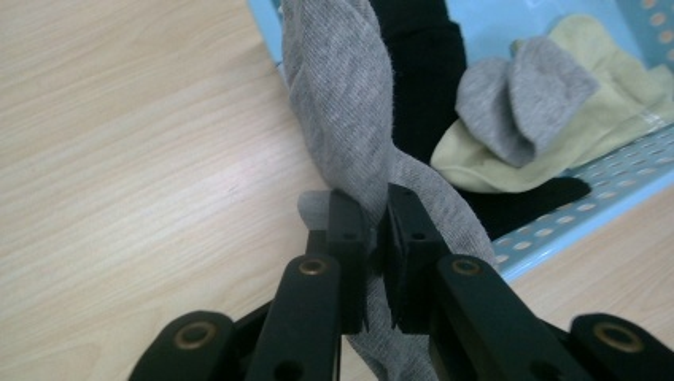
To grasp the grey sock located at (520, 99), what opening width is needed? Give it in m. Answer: 0.069 m
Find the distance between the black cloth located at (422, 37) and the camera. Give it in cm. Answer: 23.3 cm
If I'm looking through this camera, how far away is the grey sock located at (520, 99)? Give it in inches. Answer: 8.7 in
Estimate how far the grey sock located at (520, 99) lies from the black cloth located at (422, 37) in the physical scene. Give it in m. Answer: 0.077 m
